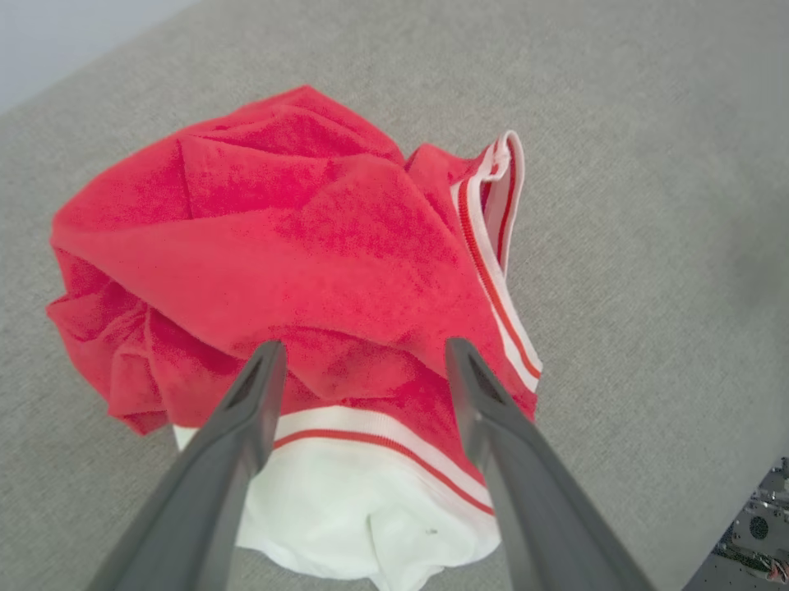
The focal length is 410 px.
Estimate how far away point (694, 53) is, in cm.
29.4
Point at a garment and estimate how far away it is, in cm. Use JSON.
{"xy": [265, 231], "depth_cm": 14.2}
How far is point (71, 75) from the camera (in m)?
0.253
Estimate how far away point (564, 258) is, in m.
0.231
